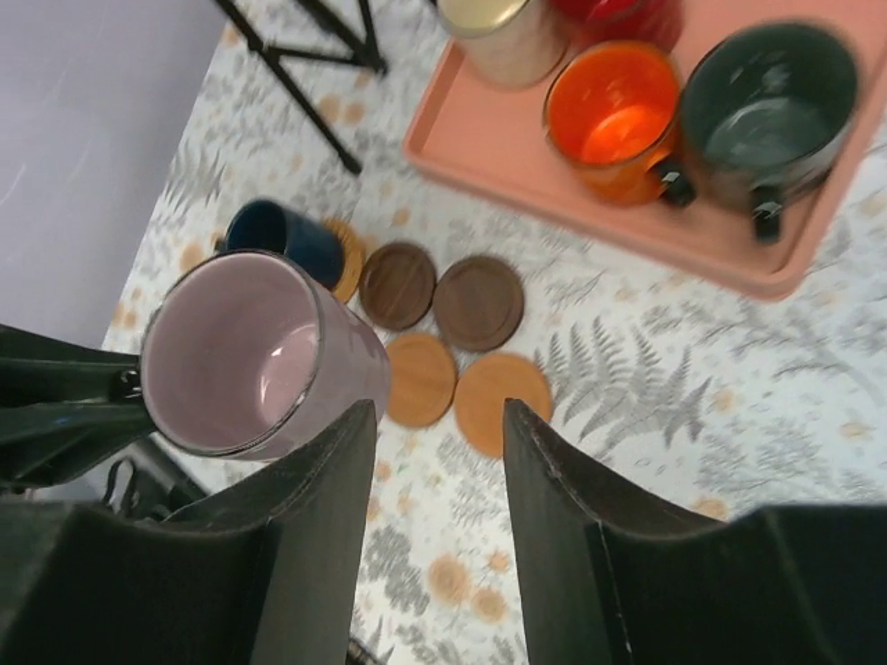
(1) Does reaching the tan coaster at column 501, row 377 mean moving the hand left or right?
Solution: right
(2) the dark brown coaster at column 478, row 297 less than 0.1 m from the end effector fingertips
Yes or no?
Solution: no
(3) Should the hand be moved left or right to match up with the pink tray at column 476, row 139?
Solution: right
